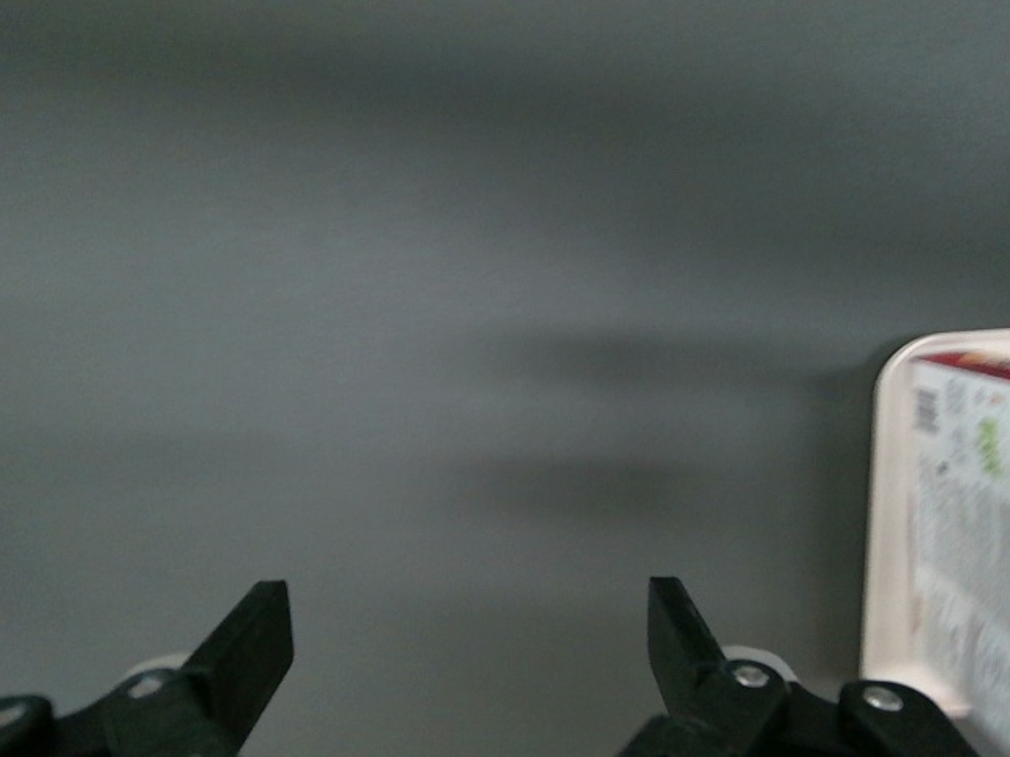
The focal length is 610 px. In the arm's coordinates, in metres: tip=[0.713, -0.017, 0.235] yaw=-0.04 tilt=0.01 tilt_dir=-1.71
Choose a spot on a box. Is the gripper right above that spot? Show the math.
Box: at (963, 489)
Where the gripper would land: (488, 404)
Error right in the picture ≈ 0.275 m
Error up in the picture ≈ -0.043 m
Picture right, in the arm's axes = (cos(yaw), sin(yaw)) = (cos(-0.04), sin(-0.04)) = (0.999, -0.040)
Picture up, in the arm's axes = (-sin(yaw), cos(yaw)) = (0.040, 0.999)
Move = error right × picture right + error up × picture up = 0.275 × (0.999, -0.040) + (-0.043) × (0.040, 0.999) = (0.273, -0.054) m
Goal = tip + move = (0.713, -0.017) + (0.273, -0.054) = (0.986, -0.071) m
Distance to move = √(0.273² + (-0.054)²) = 0.278 m
Lined up (within 0.02 m)? 0.278 ≥ 0.02, so no
